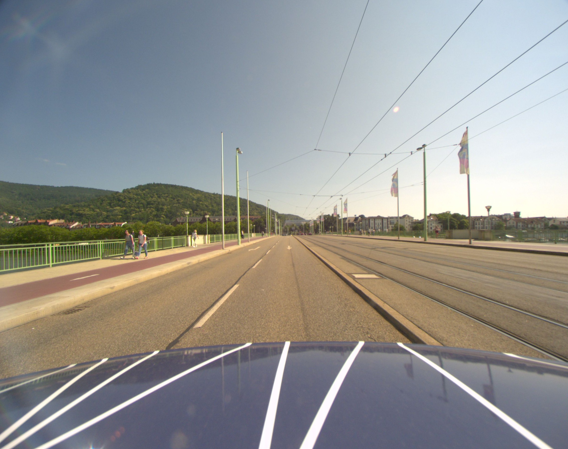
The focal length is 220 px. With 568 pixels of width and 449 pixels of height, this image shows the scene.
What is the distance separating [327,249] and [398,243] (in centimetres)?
1236

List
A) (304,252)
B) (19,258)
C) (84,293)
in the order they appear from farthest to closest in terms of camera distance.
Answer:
(304,252)
(19,258)
(84,293)

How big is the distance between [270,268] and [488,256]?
12.5 meters

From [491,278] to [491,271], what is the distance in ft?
5.25

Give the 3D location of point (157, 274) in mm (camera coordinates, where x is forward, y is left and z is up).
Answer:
(8397, 4842, -1931)

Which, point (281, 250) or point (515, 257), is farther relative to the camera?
point (281, 250)

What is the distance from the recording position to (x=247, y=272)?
9.19 metres

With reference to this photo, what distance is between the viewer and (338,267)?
29.5 feet

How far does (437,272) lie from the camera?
24.6 feet

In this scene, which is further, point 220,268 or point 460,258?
point 460,258

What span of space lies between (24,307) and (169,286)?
3.08m

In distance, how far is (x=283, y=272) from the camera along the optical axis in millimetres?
8818

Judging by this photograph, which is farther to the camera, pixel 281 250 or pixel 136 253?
pixel 281 250

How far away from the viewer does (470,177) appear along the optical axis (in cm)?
1822

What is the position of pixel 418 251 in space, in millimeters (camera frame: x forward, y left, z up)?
(15248, -9559, -1933)

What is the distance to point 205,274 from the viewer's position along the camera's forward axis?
8.87m

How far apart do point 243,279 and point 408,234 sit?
118ft

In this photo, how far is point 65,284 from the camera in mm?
6954

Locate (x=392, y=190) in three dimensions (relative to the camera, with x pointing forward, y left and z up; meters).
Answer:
(29.96, -14.97, 4.65)

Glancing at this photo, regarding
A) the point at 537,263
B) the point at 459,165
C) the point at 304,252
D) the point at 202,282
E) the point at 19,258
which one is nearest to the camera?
the point at 202,282

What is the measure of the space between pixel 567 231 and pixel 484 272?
51.0 feet

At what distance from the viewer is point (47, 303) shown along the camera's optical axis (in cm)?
513

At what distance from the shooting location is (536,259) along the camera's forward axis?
36.0 feet
